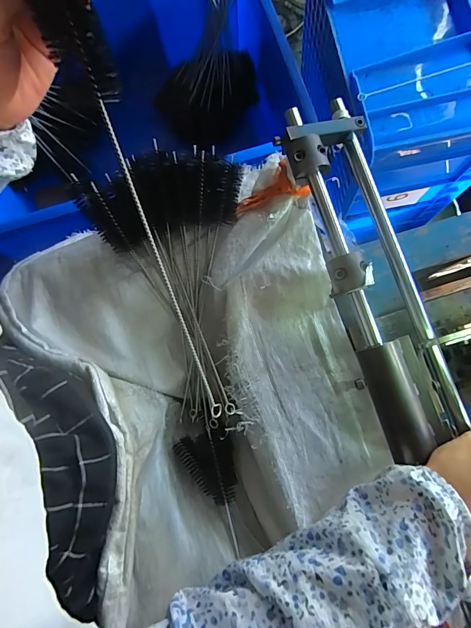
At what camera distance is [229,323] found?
431 millimetres

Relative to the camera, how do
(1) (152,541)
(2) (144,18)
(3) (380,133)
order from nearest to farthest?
(1) (152,541) < (3) (380,133) < (2) (144,18)

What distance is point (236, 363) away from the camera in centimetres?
43.9

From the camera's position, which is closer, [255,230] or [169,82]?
[255,230]

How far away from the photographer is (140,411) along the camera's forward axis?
0.44 m

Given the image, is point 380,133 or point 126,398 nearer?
point 126,398

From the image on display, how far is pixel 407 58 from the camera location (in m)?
0.51

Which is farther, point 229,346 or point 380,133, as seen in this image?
point 380,133

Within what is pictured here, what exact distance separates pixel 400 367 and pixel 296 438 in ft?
0.53

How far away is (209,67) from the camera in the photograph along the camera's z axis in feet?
2.36

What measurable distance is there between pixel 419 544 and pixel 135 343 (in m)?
0.34

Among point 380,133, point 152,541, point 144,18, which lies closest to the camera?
point 152,541

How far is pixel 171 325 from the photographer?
469 mm

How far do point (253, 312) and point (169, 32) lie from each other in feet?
2.30

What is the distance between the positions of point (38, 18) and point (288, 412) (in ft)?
1.32

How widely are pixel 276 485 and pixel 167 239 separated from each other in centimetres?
30.9

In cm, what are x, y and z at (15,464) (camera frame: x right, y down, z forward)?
(-12.6, 8.5, 23.1)

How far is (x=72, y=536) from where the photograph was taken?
34.8cm

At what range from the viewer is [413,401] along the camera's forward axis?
0.32 meters

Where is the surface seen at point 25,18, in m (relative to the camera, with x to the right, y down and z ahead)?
(-0.120, -0.169, 0.207)

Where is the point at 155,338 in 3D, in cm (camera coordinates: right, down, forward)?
(-9.7, 2.9, 46.9)

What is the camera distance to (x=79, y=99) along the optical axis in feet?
2.56

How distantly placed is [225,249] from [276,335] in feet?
0.39
